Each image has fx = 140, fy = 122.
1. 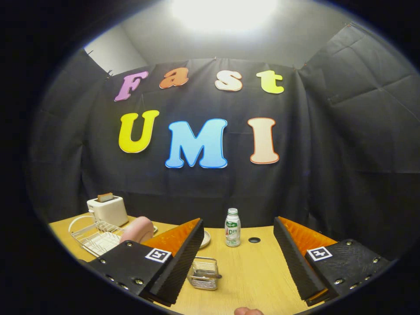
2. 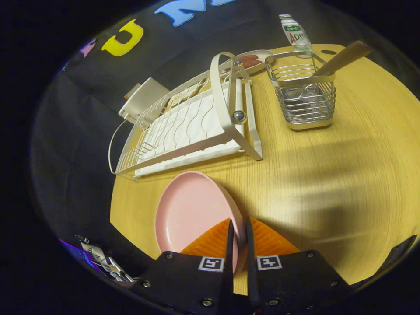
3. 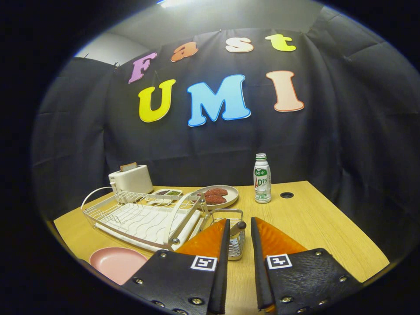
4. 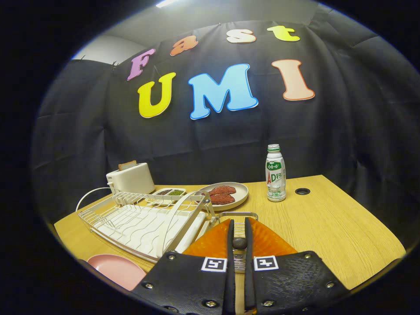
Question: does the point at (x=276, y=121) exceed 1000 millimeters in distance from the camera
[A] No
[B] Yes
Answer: [A] No

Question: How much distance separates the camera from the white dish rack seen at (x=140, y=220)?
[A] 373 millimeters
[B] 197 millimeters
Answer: [A] 373 millimeters

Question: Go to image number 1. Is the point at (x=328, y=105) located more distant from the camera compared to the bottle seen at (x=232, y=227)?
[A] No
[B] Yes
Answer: [B] Yes

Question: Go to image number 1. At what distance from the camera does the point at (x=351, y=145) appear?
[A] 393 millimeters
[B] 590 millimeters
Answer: [A] 393 millimeters

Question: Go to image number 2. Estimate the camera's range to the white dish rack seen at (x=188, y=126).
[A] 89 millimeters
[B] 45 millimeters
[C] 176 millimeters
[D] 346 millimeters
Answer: [D] 346 millimeters

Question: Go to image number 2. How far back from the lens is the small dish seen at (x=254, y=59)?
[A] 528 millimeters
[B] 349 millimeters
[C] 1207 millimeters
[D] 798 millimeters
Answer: [B] 349 millimeters

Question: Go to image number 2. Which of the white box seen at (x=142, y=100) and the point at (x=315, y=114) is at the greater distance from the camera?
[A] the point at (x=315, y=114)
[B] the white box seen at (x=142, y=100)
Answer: [B] the white box seen at (x=142, y=100)

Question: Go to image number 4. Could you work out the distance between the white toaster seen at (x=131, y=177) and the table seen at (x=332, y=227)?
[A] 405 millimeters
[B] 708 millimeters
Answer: [B] 708 millimeters

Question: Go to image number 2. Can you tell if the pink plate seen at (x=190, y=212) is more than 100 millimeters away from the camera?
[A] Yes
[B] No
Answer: [A] Yes

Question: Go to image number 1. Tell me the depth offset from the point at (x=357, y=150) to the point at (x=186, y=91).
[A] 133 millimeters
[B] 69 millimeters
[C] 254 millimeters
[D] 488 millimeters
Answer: [D] 488 millimeters

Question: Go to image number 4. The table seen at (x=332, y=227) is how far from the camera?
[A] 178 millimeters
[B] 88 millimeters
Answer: [A] 178 millimeters

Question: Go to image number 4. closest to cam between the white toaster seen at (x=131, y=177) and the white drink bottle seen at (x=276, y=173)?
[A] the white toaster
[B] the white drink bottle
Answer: [B] the white drink bottle

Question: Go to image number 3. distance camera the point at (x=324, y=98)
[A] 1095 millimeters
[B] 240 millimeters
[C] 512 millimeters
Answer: [C] 512 millimeters

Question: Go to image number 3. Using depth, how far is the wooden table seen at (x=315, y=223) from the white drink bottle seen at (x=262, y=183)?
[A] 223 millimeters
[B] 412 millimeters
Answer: [A] 223 millimeters

